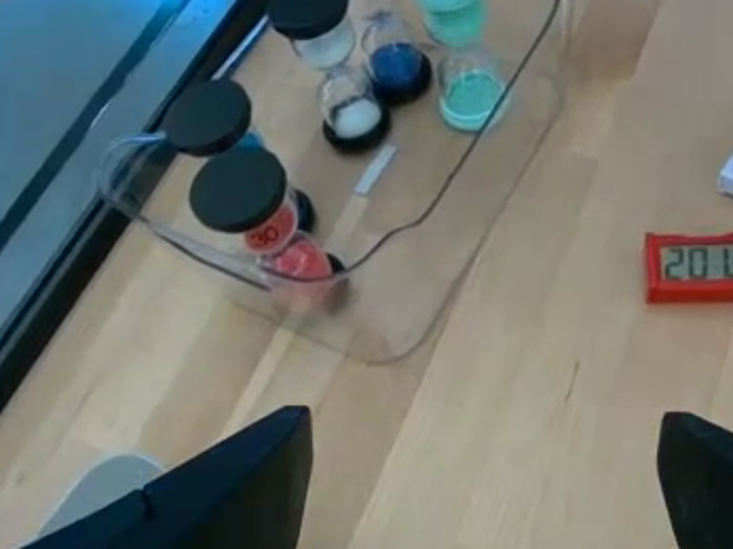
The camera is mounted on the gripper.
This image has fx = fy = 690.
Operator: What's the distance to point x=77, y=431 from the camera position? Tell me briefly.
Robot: Looking through the camera, point x=77, y=431 is about 40.4 centimetres away.
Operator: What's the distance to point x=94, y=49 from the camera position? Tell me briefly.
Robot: Looking through the camera, point x=94, y=49 is about 216.6 centimetres away.
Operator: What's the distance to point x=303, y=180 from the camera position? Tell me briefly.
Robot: Looking through the camera, point x=303, y=180 is about 45.8 centimetres away.
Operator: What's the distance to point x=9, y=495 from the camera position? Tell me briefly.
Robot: Looking through the camera, point x=9, y=495 is about 39.3 centimetres away.
